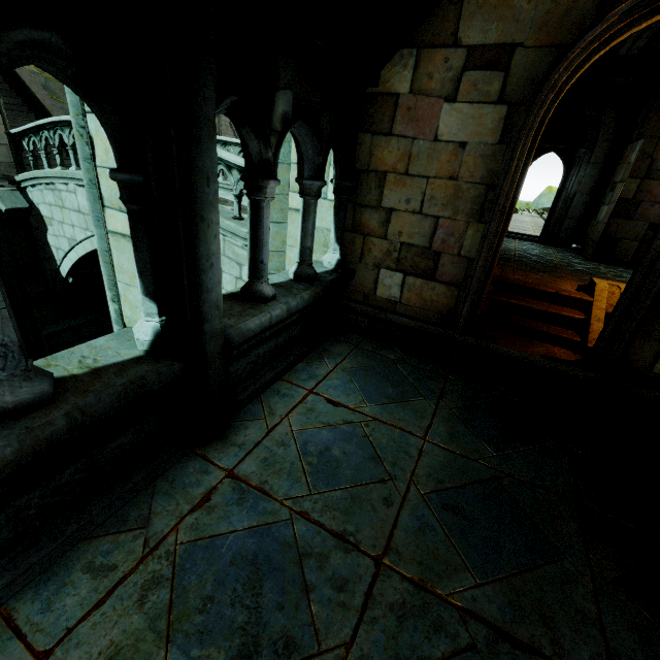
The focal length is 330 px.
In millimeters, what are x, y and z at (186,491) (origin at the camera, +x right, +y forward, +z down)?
(-1133, 2600, 1271)

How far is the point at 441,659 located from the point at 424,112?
5233 mm

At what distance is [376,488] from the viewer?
282cm

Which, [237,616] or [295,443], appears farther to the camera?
[295,443]

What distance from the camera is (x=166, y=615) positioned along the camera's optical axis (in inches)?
75.0

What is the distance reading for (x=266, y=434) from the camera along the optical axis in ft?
10.6

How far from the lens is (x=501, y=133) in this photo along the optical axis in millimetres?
3936

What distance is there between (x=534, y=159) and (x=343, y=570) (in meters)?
11.5

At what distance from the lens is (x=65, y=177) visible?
8375 mm

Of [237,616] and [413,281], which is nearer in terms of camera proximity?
[237,616]

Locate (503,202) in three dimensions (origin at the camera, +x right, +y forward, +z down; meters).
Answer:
(2.16, 4.10, -1.58)

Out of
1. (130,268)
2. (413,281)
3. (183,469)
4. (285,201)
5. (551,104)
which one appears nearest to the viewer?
(130,268)

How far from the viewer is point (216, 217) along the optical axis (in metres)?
2.36

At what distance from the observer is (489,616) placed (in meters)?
2.08

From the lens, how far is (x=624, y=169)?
26.0ft

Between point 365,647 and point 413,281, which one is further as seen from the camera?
point 413,281

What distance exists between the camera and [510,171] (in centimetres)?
393

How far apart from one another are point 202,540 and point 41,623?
0.86 meters

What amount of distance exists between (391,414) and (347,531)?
1478 mm

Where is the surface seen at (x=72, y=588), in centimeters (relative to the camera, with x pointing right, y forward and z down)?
(-153, 197, 154)

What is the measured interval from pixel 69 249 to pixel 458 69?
1067 centimetres

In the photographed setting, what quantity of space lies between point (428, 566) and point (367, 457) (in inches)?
38.8

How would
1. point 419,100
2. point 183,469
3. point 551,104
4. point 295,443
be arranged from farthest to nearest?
point 419,100
point 551,104
point 295,443
point 183,469
